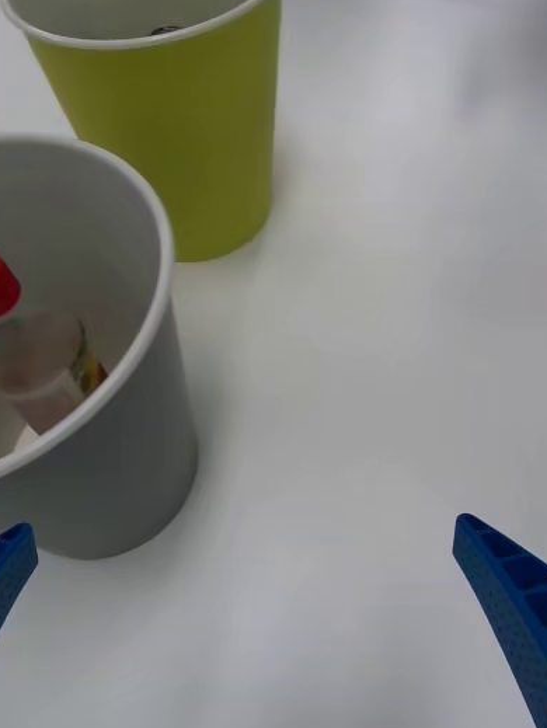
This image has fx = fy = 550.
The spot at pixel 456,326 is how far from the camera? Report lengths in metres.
0.485 m from the camera.
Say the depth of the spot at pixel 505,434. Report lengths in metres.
Maybe 0.432 m.
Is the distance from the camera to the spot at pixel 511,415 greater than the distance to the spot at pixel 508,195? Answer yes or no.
No.
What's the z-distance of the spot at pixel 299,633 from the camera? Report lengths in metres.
That's 0.368 m.
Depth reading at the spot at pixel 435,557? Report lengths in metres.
About 0.389 m.
